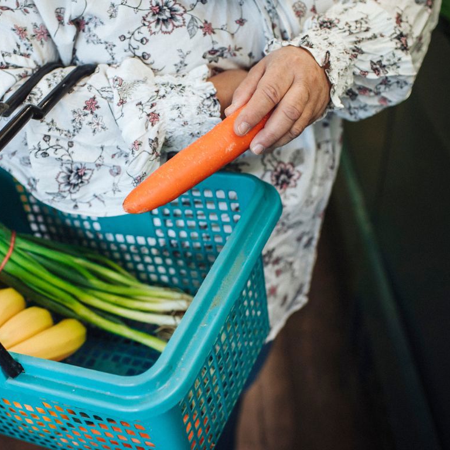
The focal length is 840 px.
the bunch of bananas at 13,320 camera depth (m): 0.947
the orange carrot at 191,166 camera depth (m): 0.790
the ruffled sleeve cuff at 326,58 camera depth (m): 0.855
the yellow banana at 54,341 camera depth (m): 0.942
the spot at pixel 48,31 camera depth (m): 0.930
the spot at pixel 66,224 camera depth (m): 1.110
